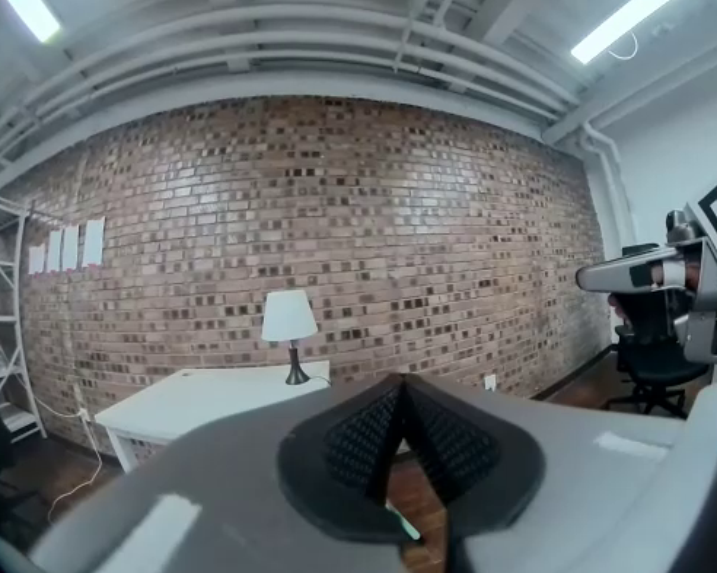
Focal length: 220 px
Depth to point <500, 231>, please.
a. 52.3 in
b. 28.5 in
a.
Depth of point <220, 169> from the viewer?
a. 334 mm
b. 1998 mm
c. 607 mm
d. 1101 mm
d.
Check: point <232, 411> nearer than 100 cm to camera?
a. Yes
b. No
a.
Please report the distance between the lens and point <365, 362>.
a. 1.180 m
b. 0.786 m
a.
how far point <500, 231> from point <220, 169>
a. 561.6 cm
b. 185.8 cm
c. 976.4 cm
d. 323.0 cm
b.
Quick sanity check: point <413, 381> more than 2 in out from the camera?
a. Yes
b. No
a.
